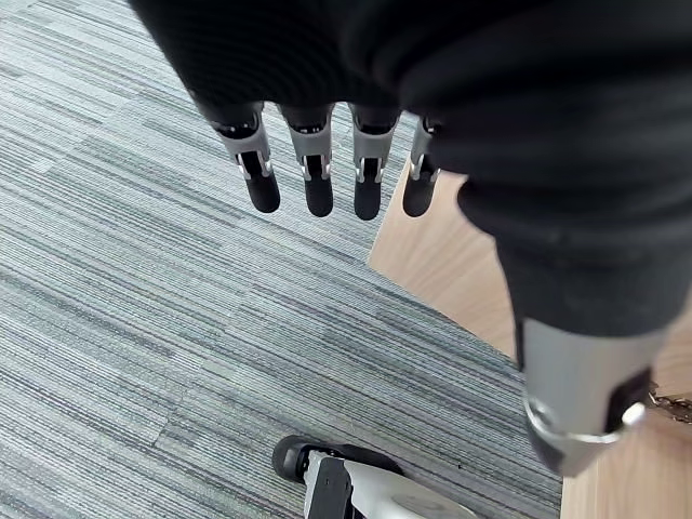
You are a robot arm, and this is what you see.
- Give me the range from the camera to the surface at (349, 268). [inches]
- Roughly 25.2 inches.
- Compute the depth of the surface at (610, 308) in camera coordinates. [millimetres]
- It's 47 millimetres away.
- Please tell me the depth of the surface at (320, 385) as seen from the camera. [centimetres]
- Depth: 53.2 centimetres.
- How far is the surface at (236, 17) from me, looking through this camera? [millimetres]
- Estimated at 55 millimetres.
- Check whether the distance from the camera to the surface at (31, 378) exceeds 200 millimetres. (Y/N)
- Y
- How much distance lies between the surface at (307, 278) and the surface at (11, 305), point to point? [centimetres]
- Looks like 46.5 centimetres.
